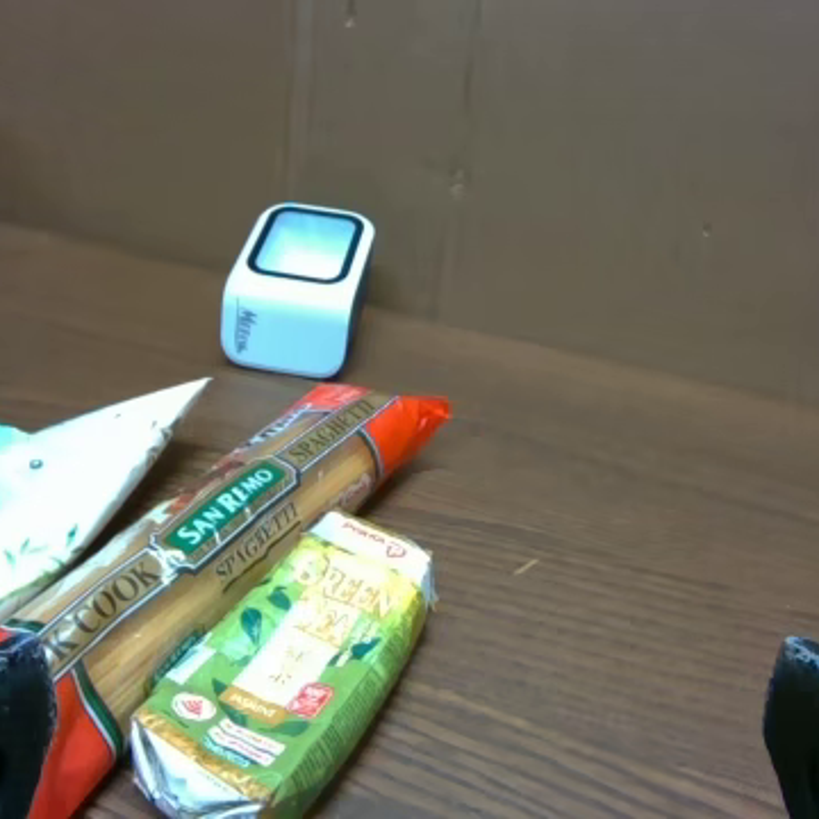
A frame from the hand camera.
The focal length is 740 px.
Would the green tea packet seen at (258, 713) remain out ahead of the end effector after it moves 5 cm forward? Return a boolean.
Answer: true
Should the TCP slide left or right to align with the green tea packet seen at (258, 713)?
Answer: left
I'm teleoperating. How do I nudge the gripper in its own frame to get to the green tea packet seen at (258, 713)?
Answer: 5.0 cm left, 12.6 cm down, 11.1 cm forward
